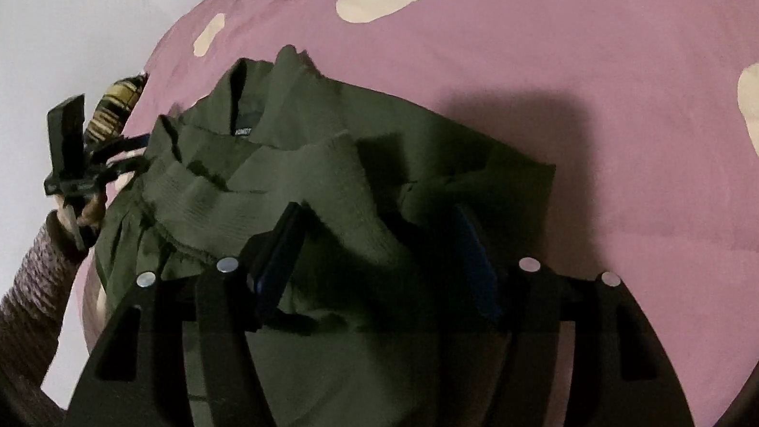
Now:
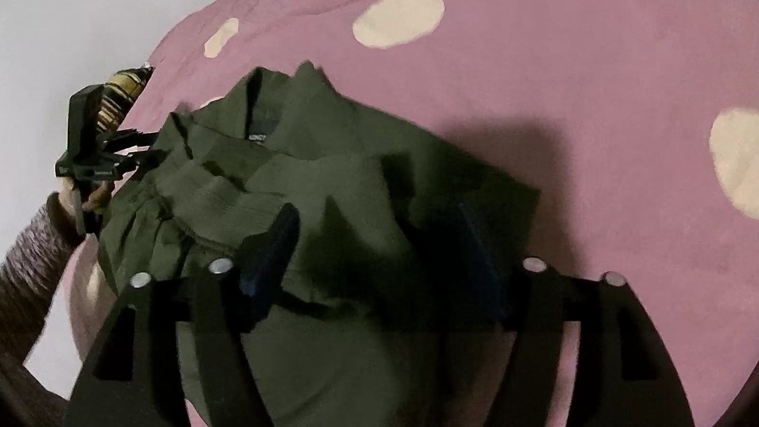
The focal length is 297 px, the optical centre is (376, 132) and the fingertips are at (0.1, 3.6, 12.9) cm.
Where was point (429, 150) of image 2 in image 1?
[422, 129]
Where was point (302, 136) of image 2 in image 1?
[286, 126]
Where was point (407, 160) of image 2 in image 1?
[399, 141]
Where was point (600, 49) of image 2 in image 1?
[607, 3]
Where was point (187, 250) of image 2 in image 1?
[166, 258]
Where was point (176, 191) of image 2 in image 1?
[159, 196]
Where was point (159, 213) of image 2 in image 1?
[141, 221]
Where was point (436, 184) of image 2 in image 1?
[432, 166]
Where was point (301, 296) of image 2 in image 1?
[282, 308]
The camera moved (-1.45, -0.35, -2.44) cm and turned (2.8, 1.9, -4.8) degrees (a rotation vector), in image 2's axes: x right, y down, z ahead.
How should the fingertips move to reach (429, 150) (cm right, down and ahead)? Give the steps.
In image 1: (422, 129)
Lens distortion: small
Without the rotation = (422, 129) rotated by (-2.8, -1.9, 4.8) degrees = (411, 147)
Shift in x = 411 - 429 = -18 px
Pixels from centre = 411 - 376 = 35 px
Depth = (focal length * move right - pixels from centre * move ahead) / shift = (297 * (-1.45) - 35 * (-2.44)) / (-18) = (-430.65 - (-85.4)) / (-18) = -345.25 / (-18) = 19.2 cm
Right of the camera = (x - centre x) * depth / focal length = (429 - 376) * 19.2 / 297 = 3.4 cm
Down from the camera = (y - centre y) * depth / focal length = (150 - 132) * 19.2 / 297 = 1.2 cm
Offset = (right, down, depth) - fingertips = (3.4, 1.2, 19.2) - (0.1, 3.6, 12.9) = (3.3, -2.4, 6.3) cm
Between the fingers? no
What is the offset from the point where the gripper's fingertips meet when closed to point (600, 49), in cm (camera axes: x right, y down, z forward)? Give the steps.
In image 1: (607, 3)
Lens distortion: too large to triangulate
Depth: about 17.8 cm
Right of the camera: about 17.7 cm
Down from the camera: about -6.5 cm
Offset = (right, down, depth) - fingertips = (17.7, -6.5, 17.8) - (0.1, 3.6, 12.9) = (17.6, -10.1, 4.9) cm
Between the fingers? no
